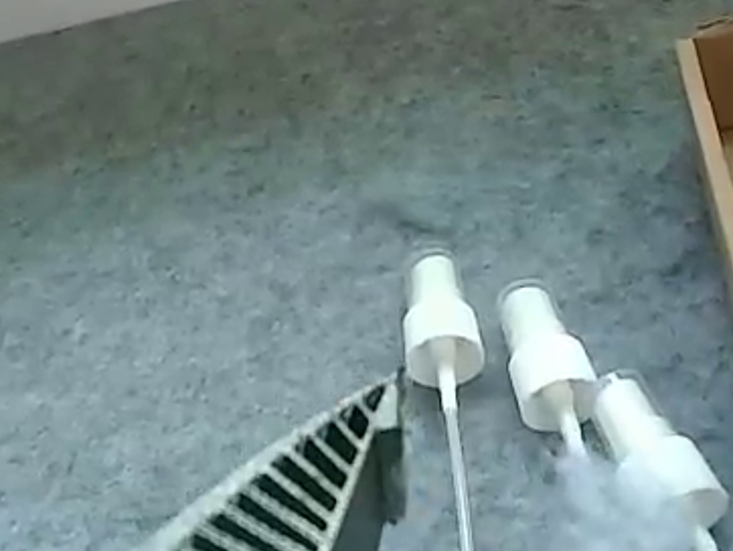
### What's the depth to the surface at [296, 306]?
30.8 cm

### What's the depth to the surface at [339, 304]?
30.3 cm

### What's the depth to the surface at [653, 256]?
27.4 cm

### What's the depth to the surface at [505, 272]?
28.8 cm

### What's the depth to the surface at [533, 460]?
24.3 cm

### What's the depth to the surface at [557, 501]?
23.3 cm

